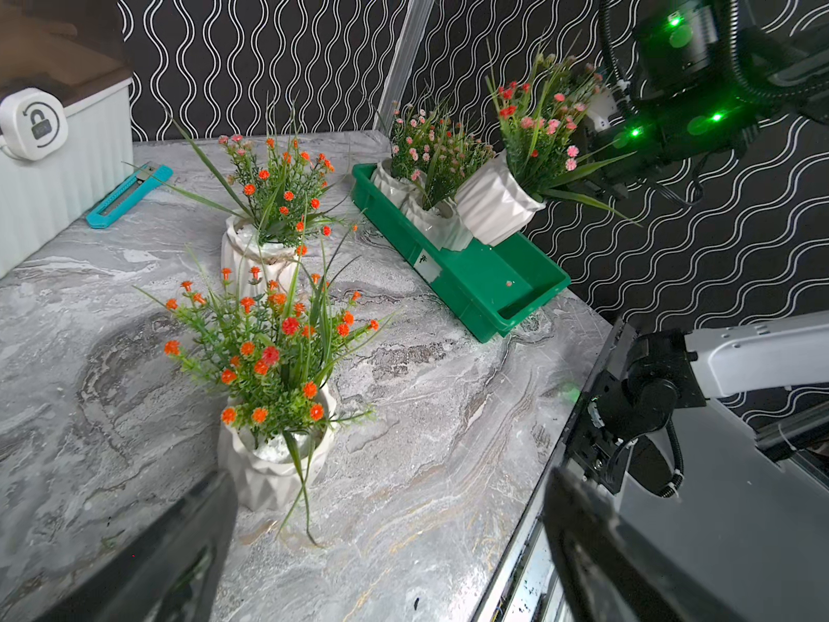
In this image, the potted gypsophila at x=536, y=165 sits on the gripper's right.
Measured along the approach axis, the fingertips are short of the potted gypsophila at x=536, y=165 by 360 millimeters.
